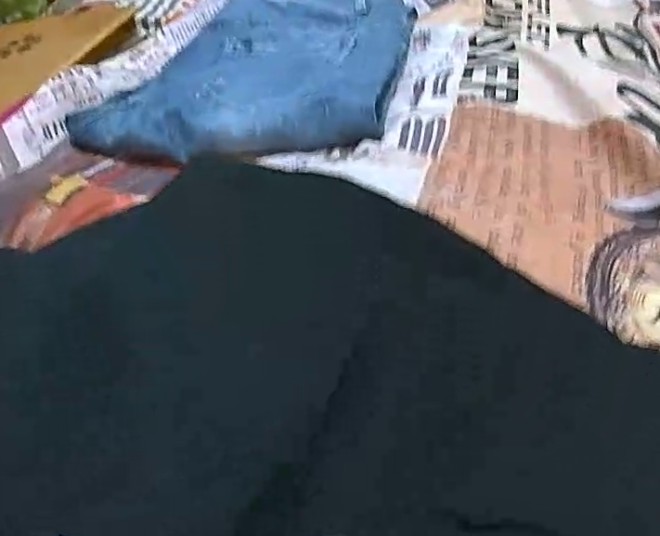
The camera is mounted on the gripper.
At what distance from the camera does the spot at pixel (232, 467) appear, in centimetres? 13.4
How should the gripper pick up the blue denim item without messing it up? Grip several layers together at a folded edge and lift slowly so that it stays folded.
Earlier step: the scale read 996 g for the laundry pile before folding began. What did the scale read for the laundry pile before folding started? The scale read 996 g.
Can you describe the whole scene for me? A large, dark piece of fabric fills most of the lower part of the view, with a folded blue denim item just behind it. Both rest on a colourful cloth printed with lettering and pictures. A brown, flat object is partly visible in the top left corner.
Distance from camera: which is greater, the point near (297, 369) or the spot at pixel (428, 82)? spot at pixel (428, 82)
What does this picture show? A dark piece of fabric and a folded blue denim item lie on a cloth printed with text and pictures.
